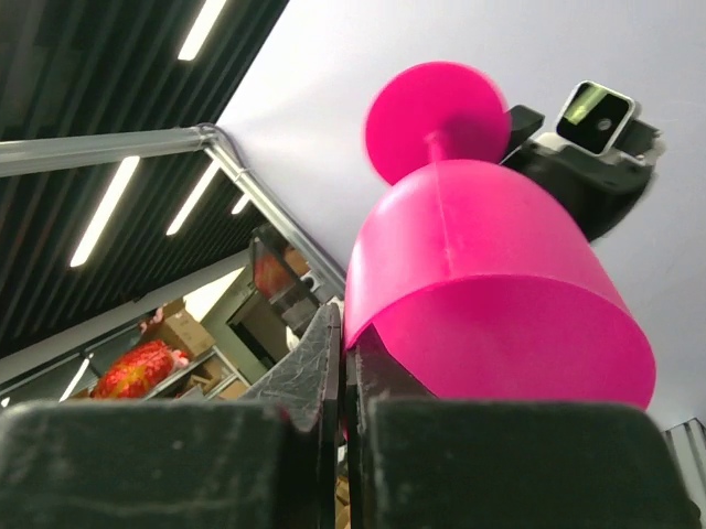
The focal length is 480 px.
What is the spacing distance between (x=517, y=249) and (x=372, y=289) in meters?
0.036

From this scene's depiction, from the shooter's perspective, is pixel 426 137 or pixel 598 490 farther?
pixel 426 137

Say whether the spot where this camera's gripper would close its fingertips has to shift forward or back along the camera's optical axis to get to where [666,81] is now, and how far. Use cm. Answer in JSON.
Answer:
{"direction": "forward", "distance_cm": 45.3}

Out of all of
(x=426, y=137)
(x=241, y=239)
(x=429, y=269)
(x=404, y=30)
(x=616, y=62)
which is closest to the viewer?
(x=429, y=269)

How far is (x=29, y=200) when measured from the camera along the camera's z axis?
8.753ft

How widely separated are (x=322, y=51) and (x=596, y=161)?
0.613 m

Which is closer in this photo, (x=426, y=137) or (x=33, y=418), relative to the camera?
(x=33, y=418)

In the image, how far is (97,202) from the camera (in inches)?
119.94

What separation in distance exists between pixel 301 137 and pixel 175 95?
7.214ft

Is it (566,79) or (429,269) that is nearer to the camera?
(429,269)

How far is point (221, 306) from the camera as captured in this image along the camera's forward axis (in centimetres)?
436.8

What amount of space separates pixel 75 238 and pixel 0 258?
0.443 metres

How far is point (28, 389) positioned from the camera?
3.439 meters

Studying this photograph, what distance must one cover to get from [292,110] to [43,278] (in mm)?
3091

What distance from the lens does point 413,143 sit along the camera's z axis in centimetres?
24.5

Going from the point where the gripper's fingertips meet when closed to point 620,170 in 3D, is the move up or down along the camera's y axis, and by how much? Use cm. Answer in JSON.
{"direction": "up", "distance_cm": 7.3}

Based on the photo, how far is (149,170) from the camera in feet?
10.644

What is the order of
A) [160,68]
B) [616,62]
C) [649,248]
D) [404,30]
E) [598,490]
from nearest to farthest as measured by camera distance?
[598,490], [616,62], [649,248], [404,30], [160,68]

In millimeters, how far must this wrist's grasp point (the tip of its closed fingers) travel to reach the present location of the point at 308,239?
763

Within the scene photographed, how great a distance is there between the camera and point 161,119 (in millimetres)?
2752

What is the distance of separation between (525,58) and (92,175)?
2.861 m

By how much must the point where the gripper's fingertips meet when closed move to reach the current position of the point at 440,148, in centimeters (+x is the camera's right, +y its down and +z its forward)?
(4.6, -7.5, 8.7)

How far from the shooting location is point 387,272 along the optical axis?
119mm

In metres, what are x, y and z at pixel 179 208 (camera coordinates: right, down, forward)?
(-1.383, -0.444, 3.796)

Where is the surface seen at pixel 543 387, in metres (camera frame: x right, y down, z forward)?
(0.061, 0.039, 0.151)

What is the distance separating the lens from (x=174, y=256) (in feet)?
13.966

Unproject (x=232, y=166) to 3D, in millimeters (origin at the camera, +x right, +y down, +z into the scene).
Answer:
(-230, -186, 907)
